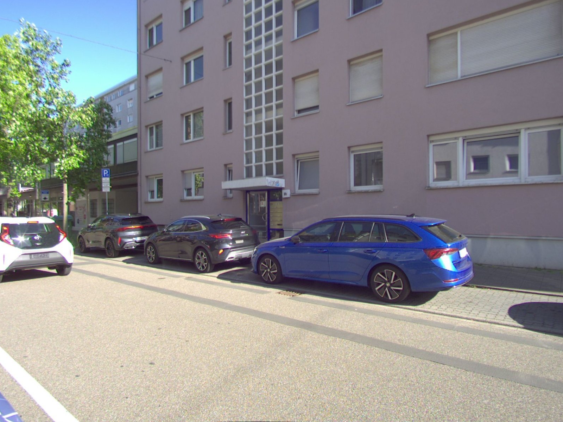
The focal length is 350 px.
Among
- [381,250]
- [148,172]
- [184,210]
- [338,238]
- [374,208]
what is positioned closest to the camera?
[381,250]

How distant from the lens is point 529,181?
335 inches

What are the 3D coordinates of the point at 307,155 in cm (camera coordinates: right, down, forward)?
(91, -195, 1265)

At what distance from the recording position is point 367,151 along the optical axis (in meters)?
11.3

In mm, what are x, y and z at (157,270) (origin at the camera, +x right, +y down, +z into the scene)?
(-3597, 1670, 9956)

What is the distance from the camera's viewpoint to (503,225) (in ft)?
29.1

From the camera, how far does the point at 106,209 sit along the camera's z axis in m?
27.5

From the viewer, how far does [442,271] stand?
18.7ft

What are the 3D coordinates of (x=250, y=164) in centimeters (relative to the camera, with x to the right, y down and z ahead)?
(-128, -184, 1424)

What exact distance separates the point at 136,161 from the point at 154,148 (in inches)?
226

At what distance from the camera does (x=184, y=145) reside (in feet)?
55.3

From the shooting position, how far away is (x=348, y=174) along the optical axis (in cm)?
1148

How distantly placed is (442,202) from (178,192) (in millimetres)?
12062

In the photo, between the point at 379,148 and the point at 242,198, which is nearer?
the point at 379,148

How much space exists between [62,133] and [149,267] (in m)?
11.2

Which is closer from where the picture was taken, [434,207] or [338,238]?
[338,238]

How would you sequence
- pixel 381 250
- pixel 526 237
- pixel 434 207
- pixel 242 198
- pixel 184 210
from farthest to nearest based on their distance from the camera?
1. pixel 184 210
2. pixel 242 198
3. pixel 434 207
4. pixel 526 237
5. pixel 381 250

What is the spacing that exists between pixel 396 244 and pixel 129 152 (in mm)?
22789

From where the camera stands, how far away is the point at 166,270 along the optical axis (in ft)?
32.9

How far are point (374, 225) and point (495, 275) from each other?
3.44 meters

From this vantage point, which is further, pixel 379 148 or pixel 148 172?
pixel 148 172

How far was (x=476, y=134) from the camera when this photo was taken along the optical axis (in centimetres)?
944

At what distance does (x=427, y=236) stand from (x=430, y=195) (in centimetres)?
441
